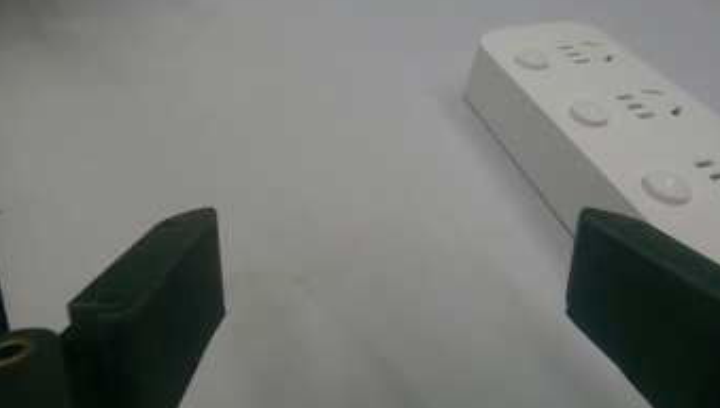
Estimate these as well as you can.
Relative to the camera, the spot at x=251, y=394 sits at a depth of 13.3 cm.
The estimated depth of the spot at x=185, y=5 from the camera is 30.0 cm.
The front-to-back separation from the spot at x=583, y=275 back to the spot at x=608, y=396 is 4.7 cm.
The spot at x=600, y=185 lies at roughly 16.1 cm from the camera.
The spot at x=432, y=317 sits 15.3 cm from the camera.
The camera is separated from the spot at x=141, y=9 by 29.3 cm.
